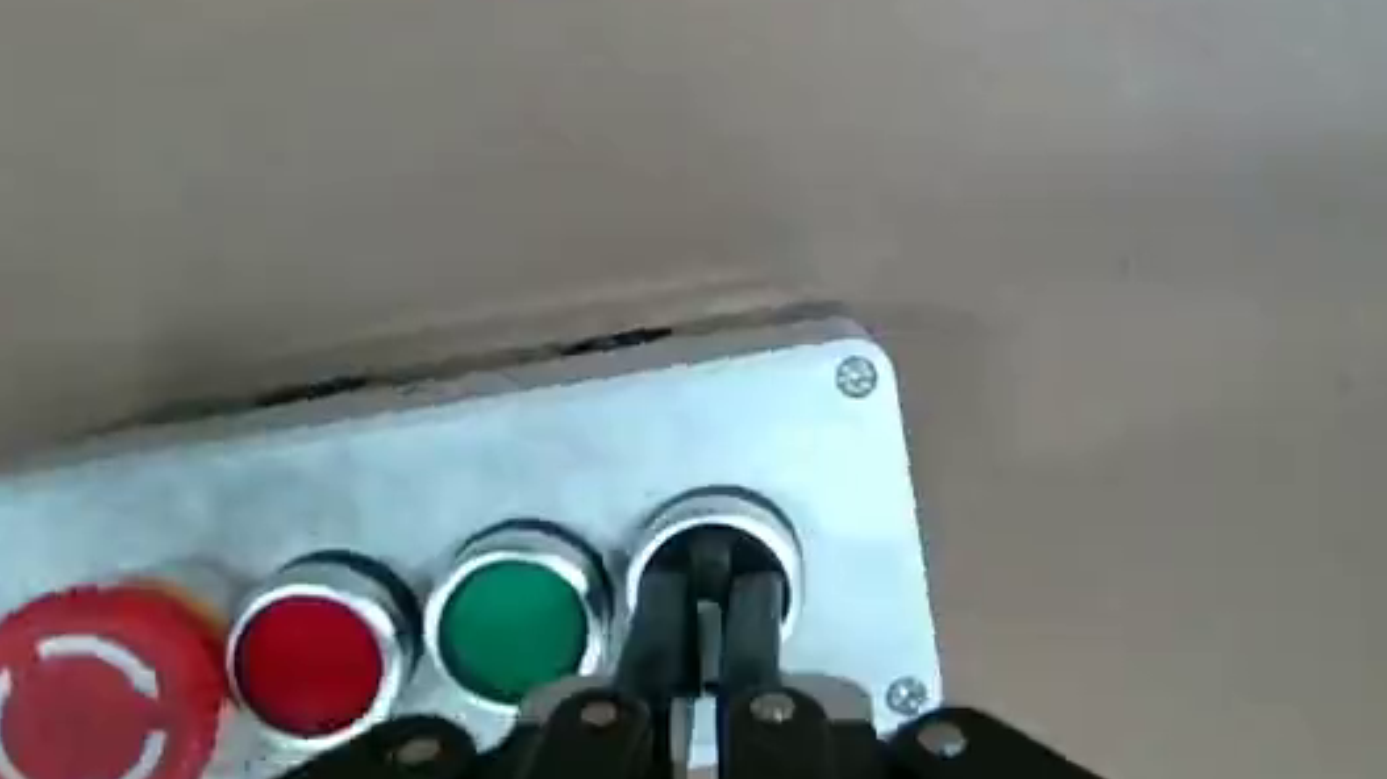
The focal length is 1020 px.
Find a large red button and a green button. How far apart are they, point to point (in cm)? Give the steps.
Large red button: at (90, 696), depth ≈ 15.1 cm
Green button: at (511, 625), depth ≈ 16.0 cm
Difference in the image plane ≈ 6.1 cm
Depth difference = 16.0 - 15.1 = 0.9 cm
Total distance = sqrt(difference in the image plane^2 + depth difference^2) = sqrt(6.1^2 + 0.9^2) = 6.2 cm
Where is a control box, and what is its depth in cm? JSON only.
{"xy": [177, 609], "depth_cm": 15.8}
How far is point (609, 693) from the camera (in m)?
0.11
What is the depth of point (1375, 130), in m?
0.24
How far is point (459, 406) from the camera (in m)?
0.17
